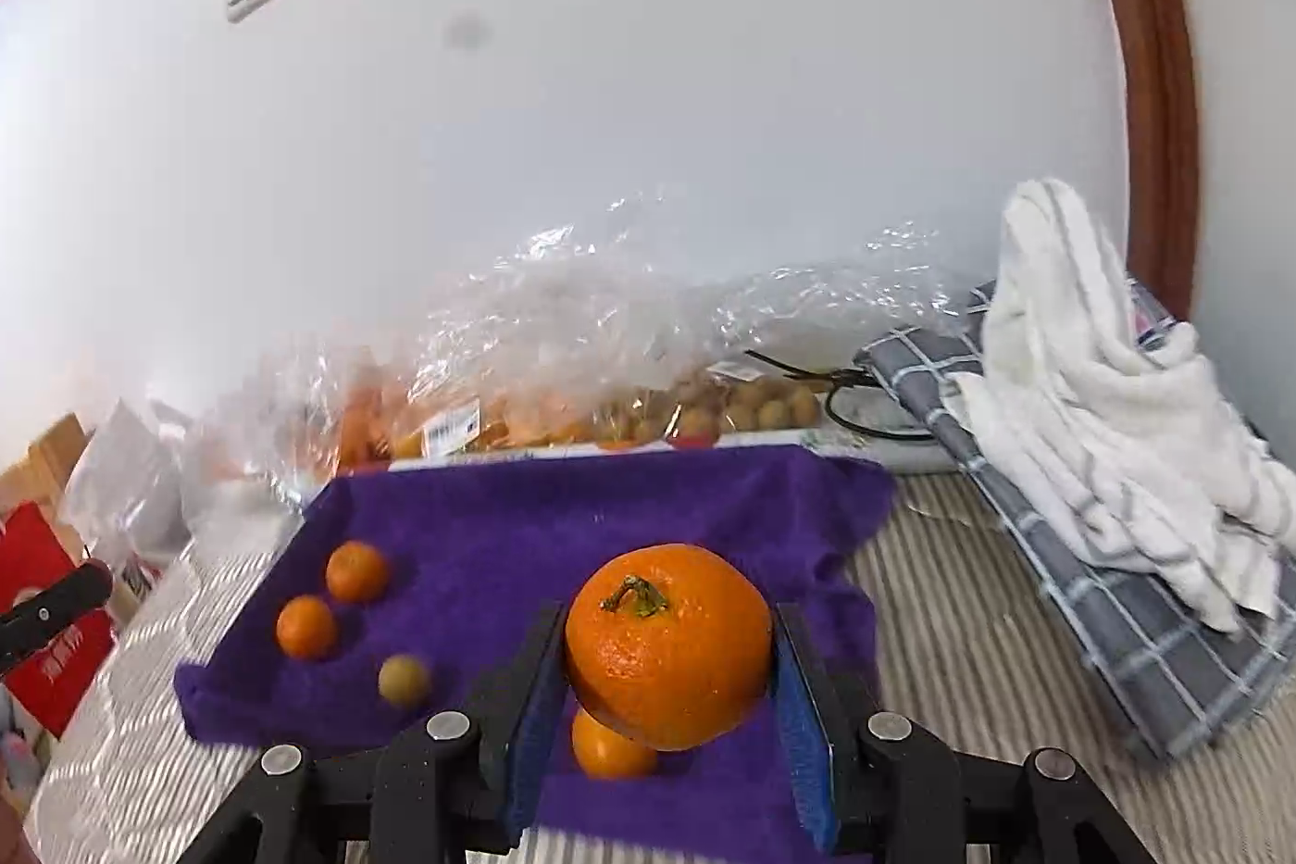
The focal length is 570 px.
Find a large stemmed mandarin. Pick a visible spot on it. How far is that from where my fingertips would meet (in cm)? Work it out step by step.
Where the fingertips would meet: pixel (672, 629), depth ~ 12.9 cm
Large stemmed mandarin: pixel (669, 645), depth ~ 9.7 cm
Ahead = object depth - fingertip depth = 9.7 - 12.9 = -3.2 cm
Right of the fingertips ~ -0.1 cm
Down from the fingertips ~ -0.6 cm
Straight-line distance = sqrt(ahead**2 + right**2 + down**2) = sqrt((-3.2)**2 + (-0.1)**2 + (-0.6)**2) = 3.3 cm
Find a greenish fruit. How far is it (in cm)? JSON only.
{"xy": [403, 680], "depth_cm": 23.7}
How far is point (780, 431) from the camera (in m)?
0.38
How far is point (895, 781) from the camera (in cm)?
6.5
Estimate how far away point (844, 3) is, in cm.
31.3
